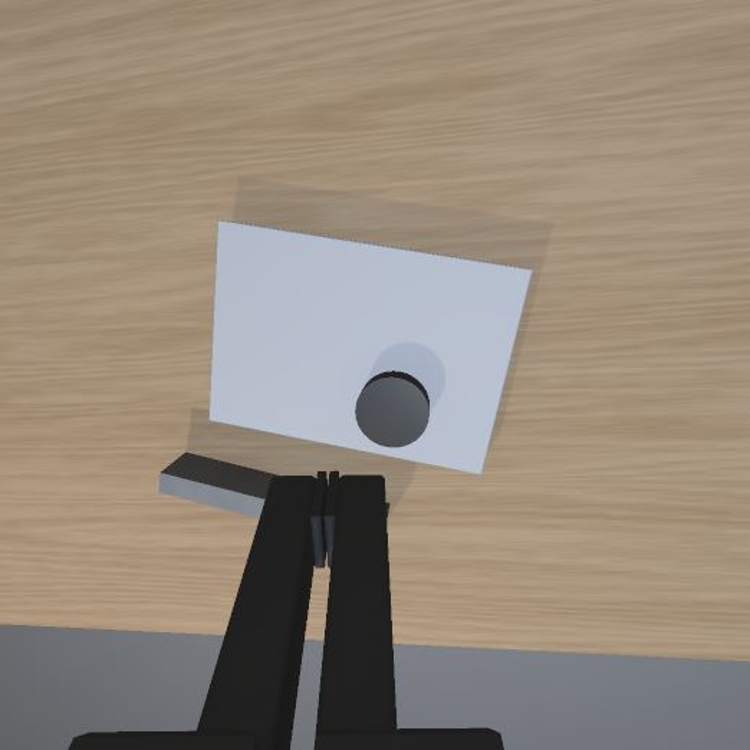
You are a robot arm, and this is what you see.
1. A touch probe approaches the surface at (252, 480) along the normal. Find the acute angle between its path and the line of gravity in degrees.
90
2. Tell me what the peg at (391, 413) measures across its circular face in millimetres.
28
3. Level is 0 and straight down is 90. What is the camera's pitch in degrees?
73
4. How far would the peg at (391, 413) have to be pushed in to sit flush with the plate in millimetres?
10
